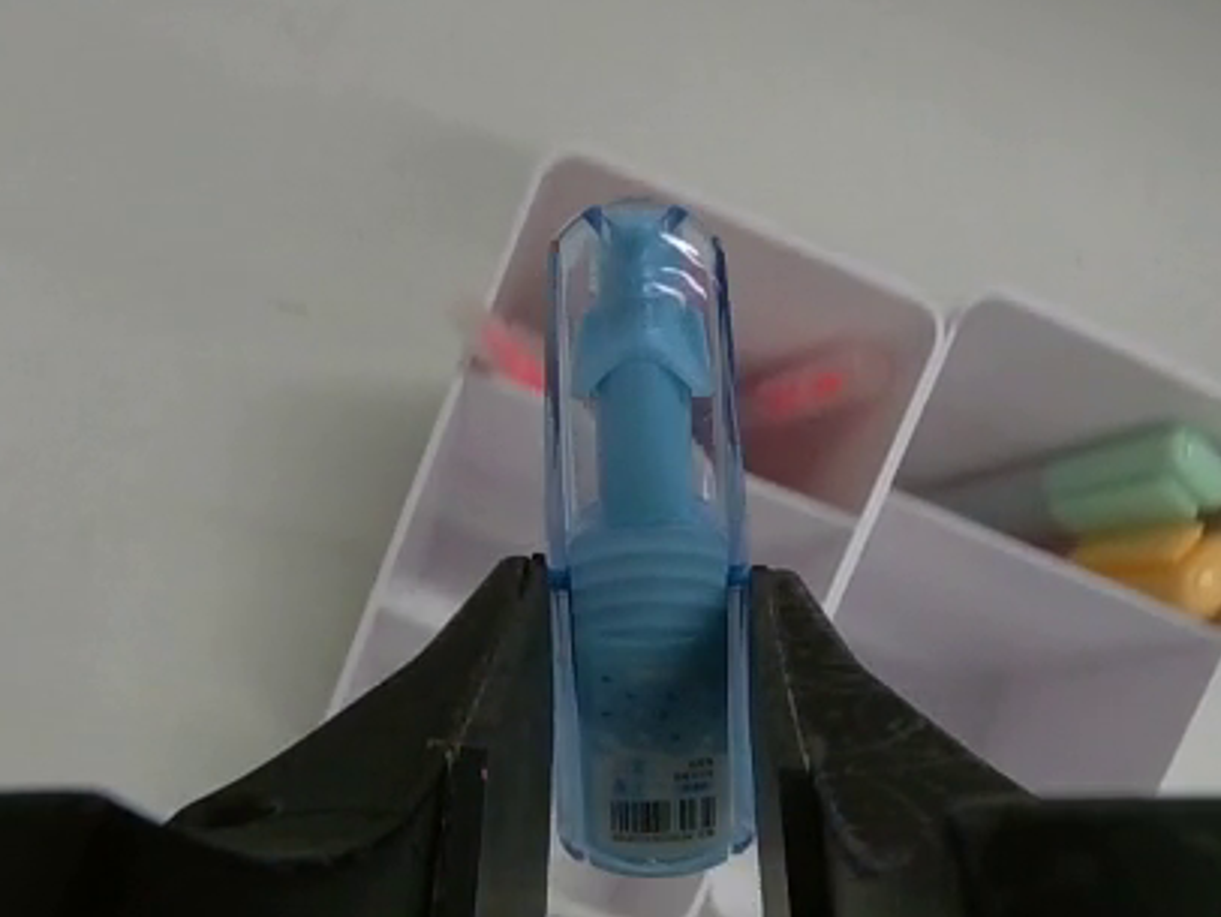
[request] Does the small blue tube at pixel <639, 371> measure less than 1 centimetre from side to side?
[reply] No.
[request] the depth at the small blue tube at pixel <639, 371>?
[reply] Approximately 12.8 centimetres.
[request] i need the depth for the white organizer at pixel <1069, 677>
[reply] Approximately 33.2 centimetres.
